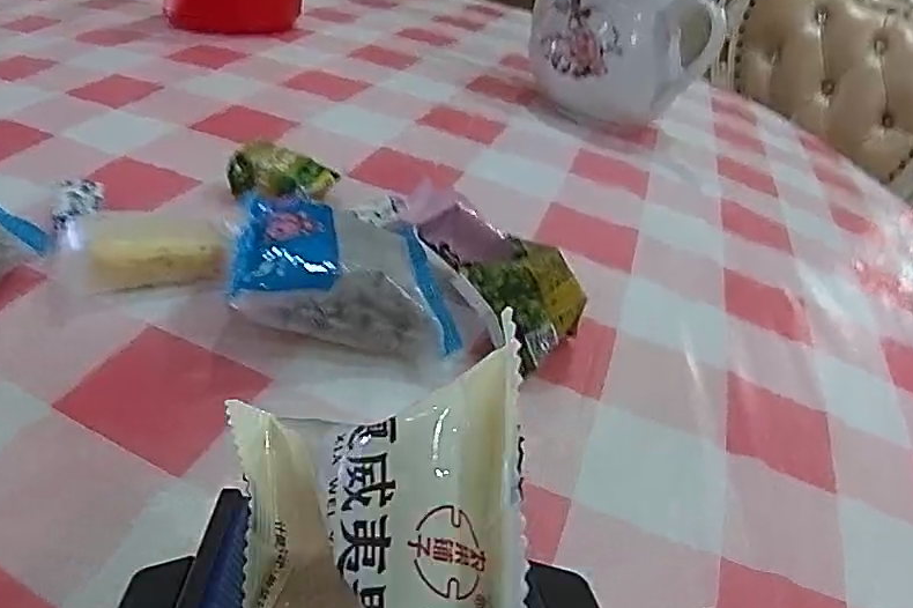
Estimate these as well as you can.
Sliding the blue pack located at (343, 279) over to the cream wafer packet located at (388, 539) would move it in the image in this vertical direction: down.
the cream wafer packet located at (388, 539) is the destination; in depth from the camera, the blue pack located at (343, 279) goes closer
